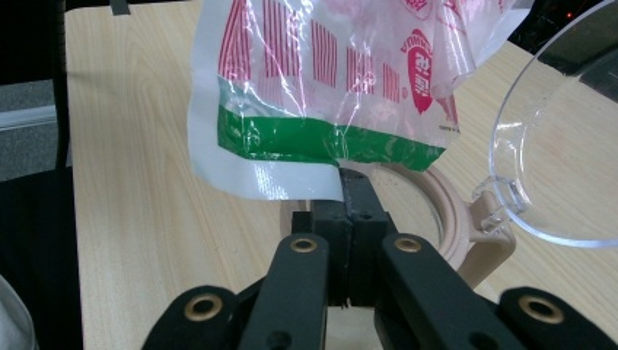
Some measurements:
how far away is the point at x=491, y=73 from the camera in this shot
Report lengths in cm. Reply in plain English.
In camera coordinates, the point at x=491, y=73 has a depth of 42.0 cm.
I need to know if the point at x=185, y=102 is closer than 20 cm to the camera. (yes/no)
No
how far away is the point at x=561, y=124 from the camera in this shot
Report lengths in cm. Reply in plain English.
The camera is separated from the point at x=561, y=124 by 12.4 cm.
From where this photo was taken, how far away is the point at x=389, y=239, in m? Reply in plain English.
The point at x=389, y=239 appears at a camera distance of 0.076 m.
